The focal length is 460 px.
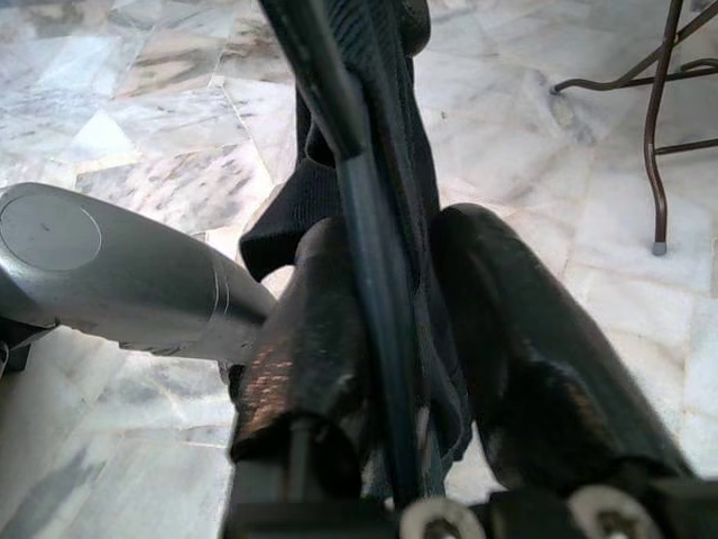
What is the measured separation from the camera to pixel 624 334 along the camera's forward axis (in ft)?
2.598

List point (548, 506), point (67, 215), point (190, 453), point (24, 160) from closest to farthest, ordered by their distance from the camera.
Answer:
point (548, 506) → point (67, 215) → point (190, 453) → point (24, 160)

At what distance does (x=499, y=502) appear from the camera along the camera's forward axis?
0.207 ft

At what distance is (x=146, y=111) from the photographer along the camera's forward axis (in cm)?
126.1

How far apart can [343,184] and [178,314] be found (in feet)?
0.886

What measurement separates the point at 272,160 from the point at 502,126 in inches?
21.79

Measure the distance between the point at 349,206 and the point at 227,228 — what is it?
3.235 feet

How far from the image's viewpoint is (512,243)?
76 mm

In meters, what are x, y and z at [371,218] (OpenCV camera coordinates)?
(0.002, -0.007, 0.066)

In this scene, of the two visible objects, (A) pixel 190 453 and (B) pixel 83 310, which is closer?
(B) pixel 83 310

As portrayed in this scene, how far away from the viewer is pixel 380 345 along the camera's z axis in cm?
6.4

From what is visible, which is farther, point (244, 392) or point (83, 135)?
point (83, 135)

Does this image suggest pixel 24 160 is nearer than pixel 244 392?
No

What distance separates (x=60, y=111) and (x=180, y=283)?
1.317 metres

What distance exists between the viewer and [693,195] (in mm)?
919

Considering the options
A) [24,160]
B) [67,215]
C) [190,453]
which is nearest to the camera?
[67,215]

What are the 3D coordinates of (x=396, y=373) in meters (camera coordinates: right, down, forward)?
(0.005, 0.016, 0.065)

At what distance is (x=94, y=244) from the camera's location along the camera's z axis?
0.256 m

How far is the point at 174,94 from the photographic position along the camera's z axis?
4.252 feet

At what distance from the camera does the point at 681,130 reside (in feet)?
3.292

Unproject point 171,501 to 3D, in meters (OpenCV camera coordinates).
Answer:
(-0.323, 0.404, 0.765)

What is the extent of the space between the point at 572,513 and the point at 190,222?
41.36 inches

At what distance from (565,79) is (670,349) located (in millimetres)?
697
